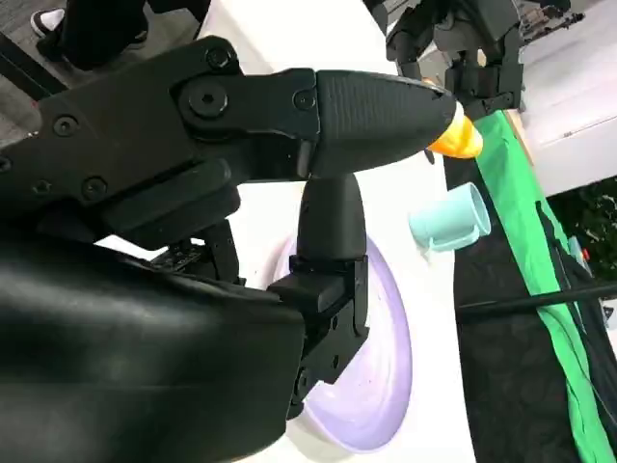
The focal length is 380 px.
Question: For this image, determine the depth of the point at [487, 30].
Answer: around 24.8 cm

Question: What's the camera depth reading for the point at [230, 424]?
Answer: around 6.5 cm

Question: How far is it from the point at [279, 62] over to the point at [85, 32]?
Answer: around 64.2 cm

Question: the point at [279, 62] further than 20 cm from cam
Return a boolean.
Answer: true

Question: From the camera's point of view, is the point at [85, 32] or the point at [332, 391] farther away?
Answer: the point at [85, 32]

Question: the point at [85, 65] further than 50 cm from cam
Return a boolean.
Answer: true

